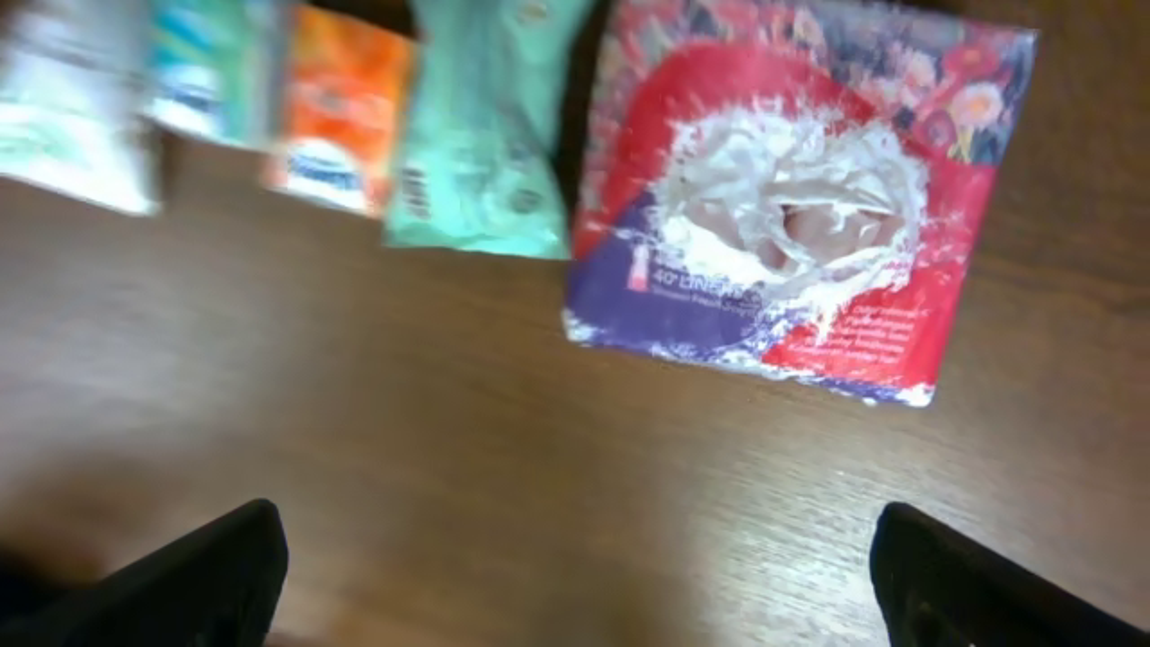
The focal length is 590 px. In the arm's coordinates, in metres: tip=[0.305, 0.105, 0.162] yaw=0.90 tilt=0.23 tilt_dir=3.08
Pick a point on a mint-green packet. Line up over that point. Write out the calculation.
Mint-green packet: at (218, 56)
Where the gripper would land: (616, 339)
Error right in the picture ≈ -0.163 m
Error up in the picture ≈ 0.104 m
Picture right, in the arm's axes = (cos(yaw), sin(yaw)) = (cos(0.90), sin(0.90)) = (0.622, 0.783)
Picture up, in the arm's axes = (-sin(yaw), cos(yaw)) = (-0.783, 0.622)
Move = error right · picture right + error up · picture up = -0.163 · (0.622, 0.783) + 0.104 · (-0.783, 0.622) = (-0.183, -0.063) m
Goal = tip + move = (0.305, 0.105) + (-0.183, -0.063) = (0.122, 0.042) m
Length of the move = √((-0.183)² + (-0.063)²) = 0.194 m
Already lined up (within 0.02 m)? 0.194 ≥ 0.02, so no
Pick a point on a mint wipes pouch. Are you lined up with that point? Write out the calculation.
Mint wipes pouch: at (477, 203)
Where the gripper would land: (616, 339)
Error right in the picture ≈ -0.055 m
Error up in the picture ≈ 0.047 m
Picture right, in the arm's axes = (cos(yaw), sin(yaw)) = (cos(0.90), sin(0.90)) = (0.622, 0.783)
Picture up, in the arm's axes = (-sin(yaw), cos(yaw)) = (-0.783, 0.622)
Move = error right · picture right + error up · picture up = -0.055 · (0.622, 0.783) + 0.047 · (-0.783, 0.622) = (-0.071, -0.014) m
Goal = tip + move = (0.305, 0.105) + (-0.071, -0.014) = (0.234, 0.091) m
Length of the move = √((-0.071)² + (-0.014)²) = 0.072 m
Lined up (within 0.02 m)? 0.072 ≥ 0.02, so no
